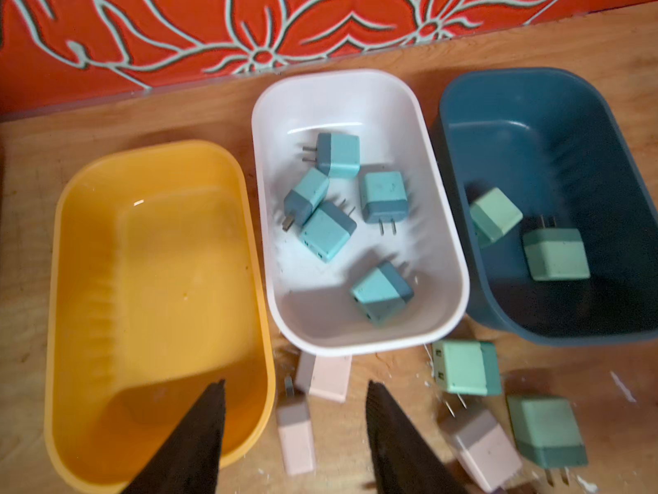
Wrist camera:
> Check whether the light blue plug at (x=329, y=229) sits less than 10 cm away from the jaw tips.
no
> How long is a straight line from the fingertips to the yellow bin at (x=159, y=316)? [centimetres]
22.3 cm
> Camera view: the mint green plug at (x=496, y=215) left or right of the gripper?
right
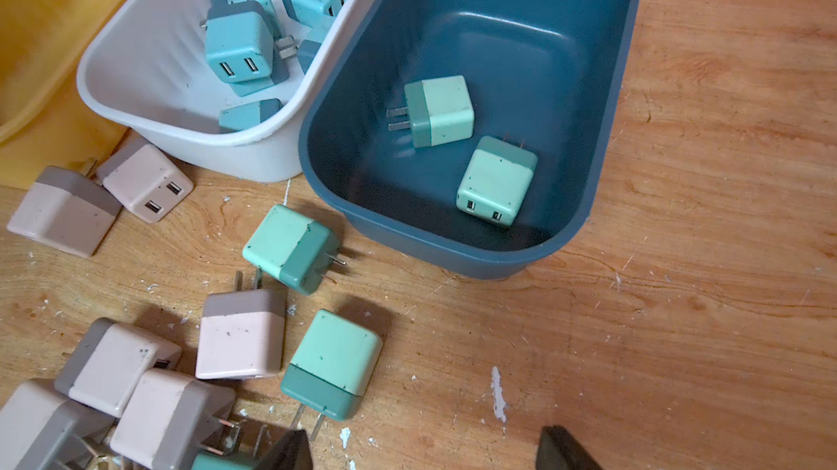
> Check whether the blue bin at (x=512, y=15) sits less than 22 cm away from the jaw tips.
no
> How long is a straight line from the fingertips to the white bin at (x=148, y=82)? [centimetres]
32.5 cm
